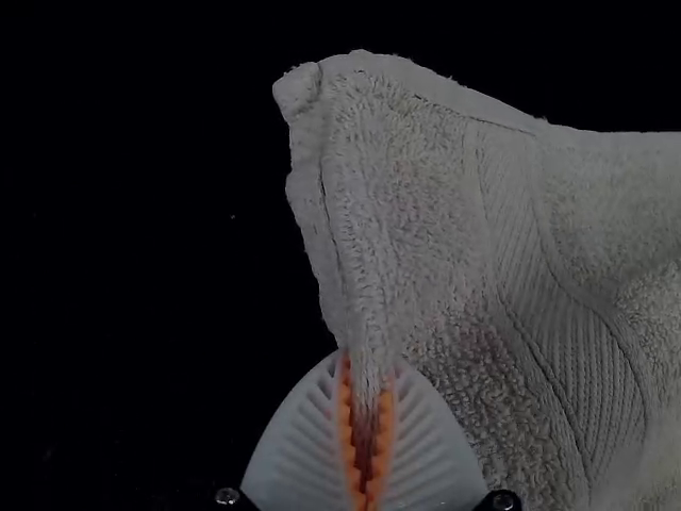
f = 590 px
Camera-to-point at column 605, row 130 range? Measure in metres. Roughly is fine. Format: JSON
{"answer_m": 0.20}
